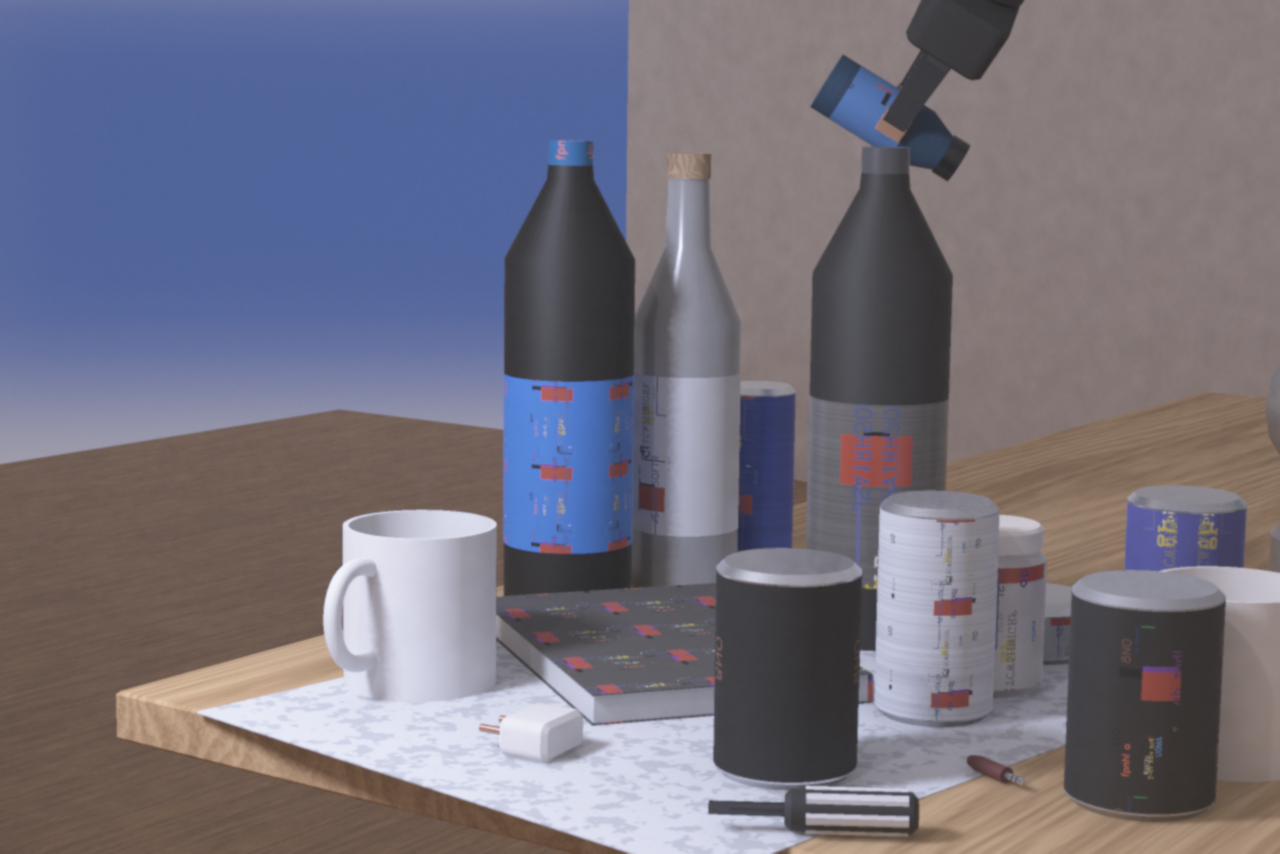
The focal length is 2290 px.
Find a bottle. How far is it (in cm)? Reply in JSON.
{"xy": [568, 388], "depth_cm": 150.6}
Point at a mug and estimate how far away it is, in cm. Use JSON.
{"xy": [415, 606], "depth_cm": 129.4}
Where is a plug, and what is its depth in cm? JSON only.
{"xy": [538, 732], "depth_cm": 118.4}
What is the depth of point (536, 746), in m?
1.185
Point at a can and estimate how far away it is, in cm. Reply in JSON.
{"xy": [1144, 694], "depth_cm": 109.6}
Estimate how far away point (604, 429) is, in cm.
151.7
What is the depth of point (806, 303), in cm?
634.0
